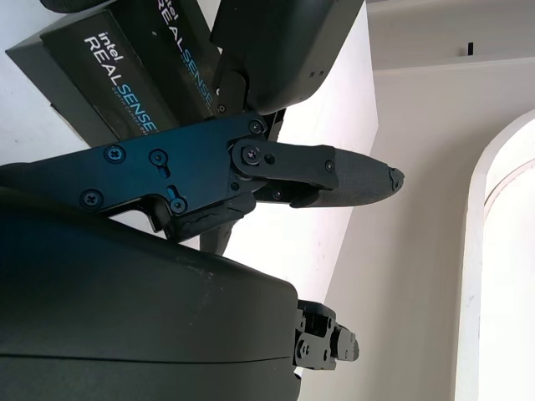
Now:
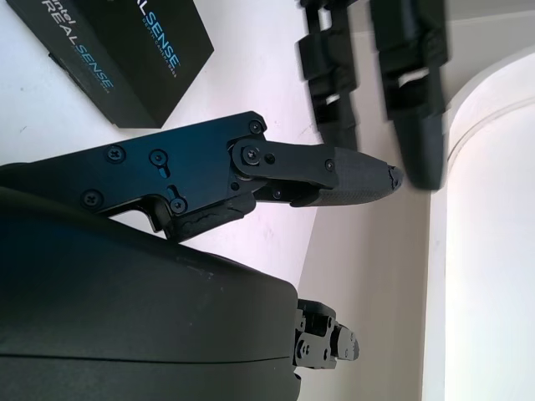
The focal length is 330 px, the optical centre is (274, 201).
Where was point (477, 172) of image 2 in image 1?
[519, 218]
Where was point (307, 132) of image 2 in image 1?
hidden
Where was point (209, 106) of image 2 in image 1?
hidden
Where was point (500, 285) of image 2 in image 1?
out of view
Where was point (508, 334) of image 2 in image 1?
out of view
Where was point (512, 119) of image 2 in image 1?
out of view
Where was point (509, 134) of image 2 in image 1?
out of view
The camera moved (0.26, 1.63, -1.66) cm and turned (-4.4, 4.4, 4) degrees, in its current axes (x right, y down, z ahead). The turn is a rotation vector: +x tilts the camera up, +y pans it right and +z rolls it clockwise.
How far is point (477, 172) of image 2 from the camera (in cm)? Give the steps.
In image 1: (519, 218)
Lens distortion: small
Corrected for the turn = (519, 218) rotated by (4.4, -4.4, -4) degrees = (482, 177)
Shift in x = 482 - 477 = 5 px, too small to triangulate
Estimated depth ≈ 87.7 cm
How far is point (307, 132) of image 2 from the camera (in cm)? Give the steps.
In image 1: hidden, so can't triangulate
Estimated depth ≈ 68.8 cm
